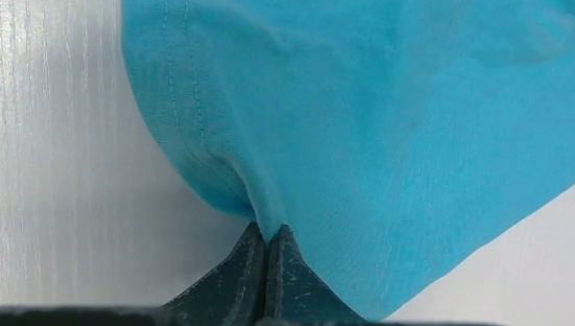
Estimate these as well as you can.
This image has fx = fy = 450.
[request] Between the cloth at pixel (392, 103) and pixel (56, 165), which is nearer the lens?
[reply] pixel (56, 165)
[request] In this photo, does pixel (552, 288) lie less than 0.2 m from the point the shot was taken from?
[reply] nope
[request] What's the distance from my viewpoint to pixel (239, 80) in m? Number only.
[reply] 0.167
[request] What depth would a depth sensor at the camera report for pixel (37, 110) in m? Number only.
[reply] 0.144
[request] Pixel (31, 28) and pixel (317, 169): which of them is farther from the lens?
[reply] pixel (317, 169)
[request] Please tell me the depth of pixel (195, 168) as seen from the camera. Give it in m. Number only.
[reply] 0.166
